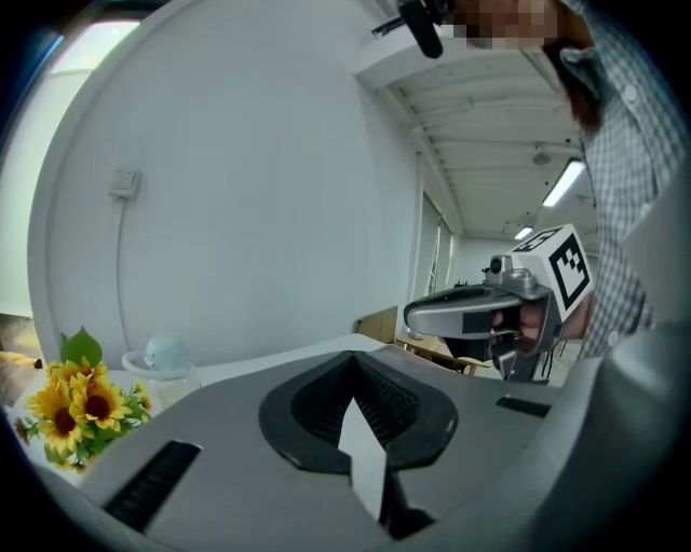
**Question:** What distance is the spot at (x=463, y=163) from the camera at, in m?
**Answer:** Around 1.65 m.

**Question:** What is the depth separation between the spot at (x=427, y=139) and the spot at (x=482, y=244), the farther of the two, in m?
**Answer:** The spot at (x=482, y=244) sits 2.48 m further back.

**Question:** Can you tell how far the spot at (x=483, y=336) is from the camera, in m?
**Answer:** 0.11 m from the camera.

**Question:** I'd like to know how much farther the spot at (x=464, y=276) is than the spot at (x=298, y=328) from where the camera is. Report lengths in m.
**Answer:** Something like 3.51 m.

**Question:** Report the depth value at the spot at (x=464, y=262). Report lengths in m.
**Answer:** Close to 4.20 m.

**Question:** I want to know how far the spot at (x=427, y=139) is from the spot at (x=483, y=336). Report lengths in m.
**Answer:** 2.11 m or so.

